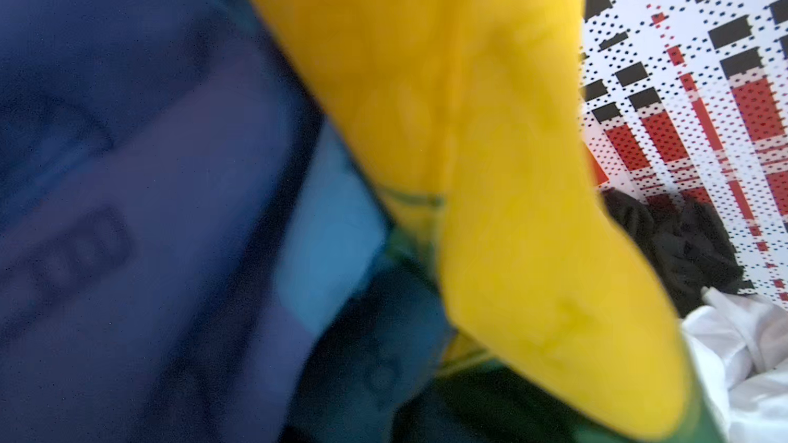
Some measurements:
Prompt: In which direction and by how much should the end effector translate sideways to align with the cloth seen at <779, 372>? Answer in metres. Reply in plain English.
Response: Roughly 0.354 m to the right for the cloth seen at <779, 372>.

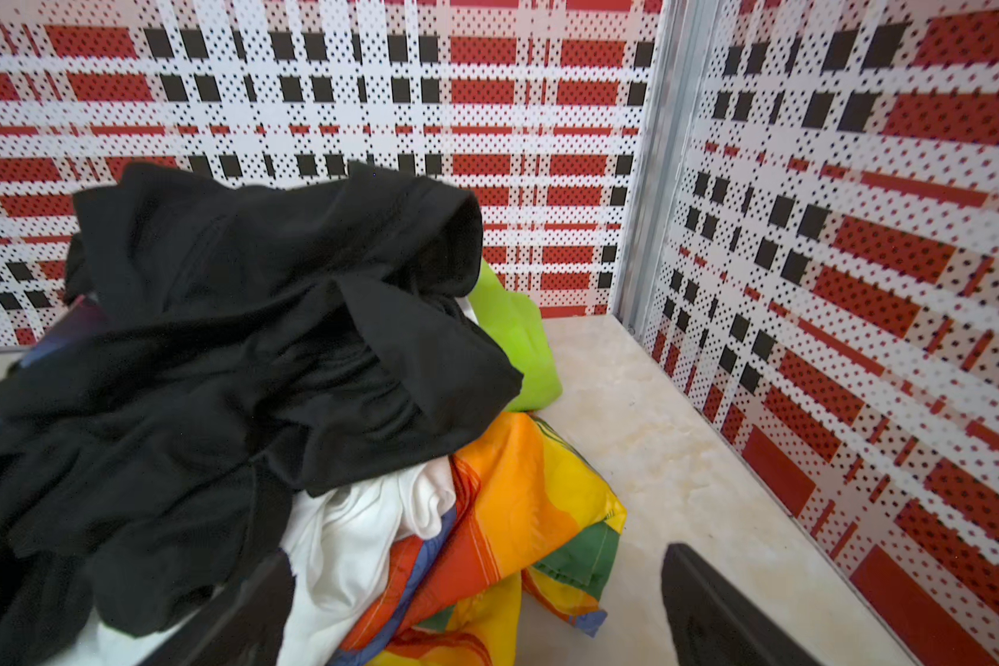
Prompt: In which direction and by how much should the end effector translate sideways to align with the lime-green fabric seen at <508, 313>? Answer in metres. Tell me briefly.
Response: Roughly 0.024 m to the right for the lime-green fabric.

